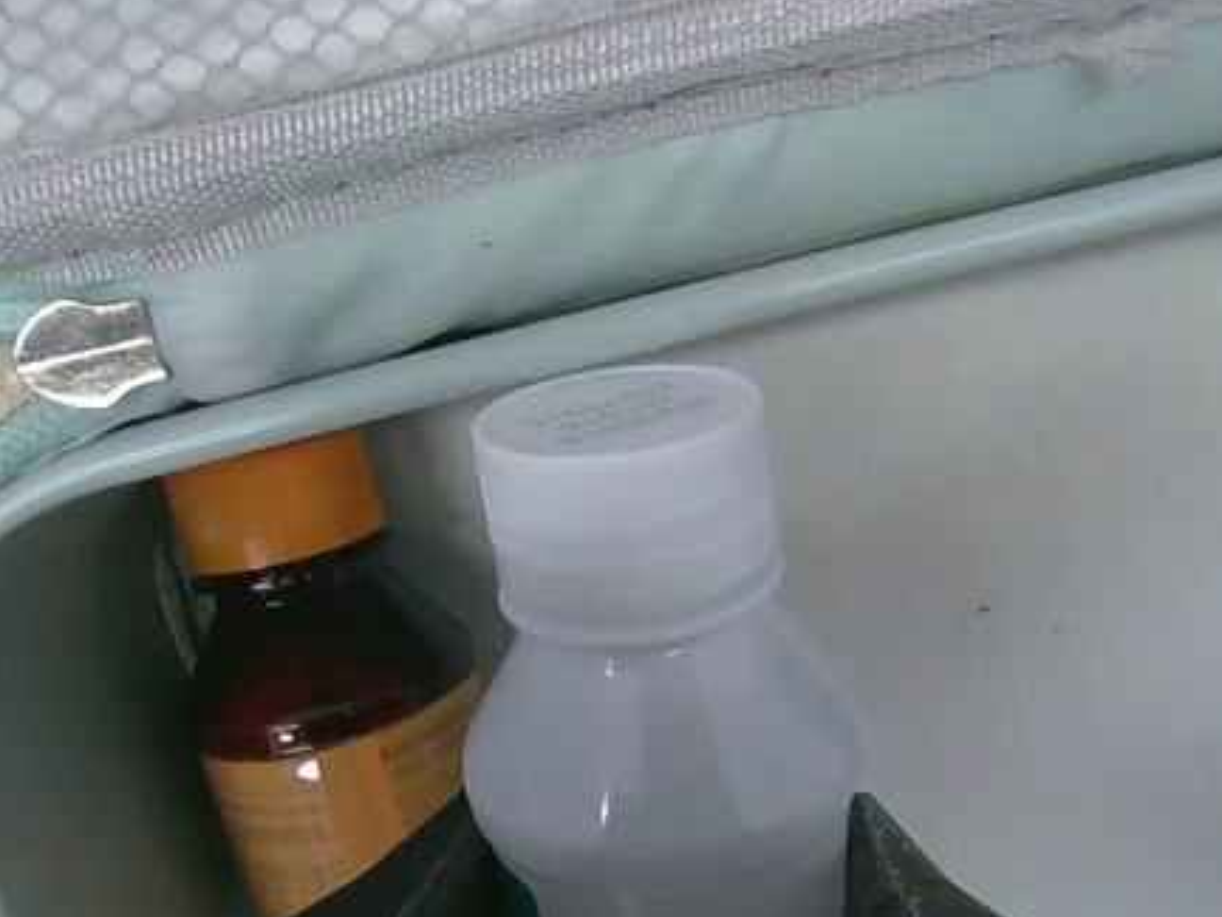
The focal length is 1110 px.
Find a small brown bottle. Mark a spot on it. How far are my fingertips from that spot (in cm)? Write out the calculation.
Where the fingertips would meet: at (675, 803), depth: about 14.8 cm
Small brown bottle: at (332, 683), depth: about 15.9 cm
Forward = object depth - fingertip depth = 15.9 - 14.8 = 1.1 cm
Right of the fingertips: about -5.0 cm
Down from the fingertips: about -1.5 cm
Total distance = sqrt(forward^2 + right^2 + down^2) = sqrt(1.1^2 + (-5.0)^2 + (-1.5)^2) = 5.3 cm
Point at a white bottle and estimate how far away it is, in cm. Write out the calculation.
Pixel: (666, 751)
Edges: (470, 796), (850, 796)
Apparent size = 850 - 470 = 380 px
Real size: about 4.1 cm
Distance = focal length * real size / apparent size = 1110 * 4.1 / 380 = 12.0 cm
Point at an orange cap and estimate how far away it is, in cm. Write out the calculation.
Pixel: (281, 505)
Edges: (179, 531), (373, 481)
Apparent size = sqrt((373 - 179)^2 + (531 - 481)^2) = 200 px
Real size: about 2.7 cm
Distance = focal length * real size / apparent size = 1110 * 2.7 / 200 = 15.0 cm
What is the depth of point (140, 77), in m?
0.101
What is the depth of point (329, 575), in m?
0.161
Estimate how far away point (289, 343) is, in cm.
11.0
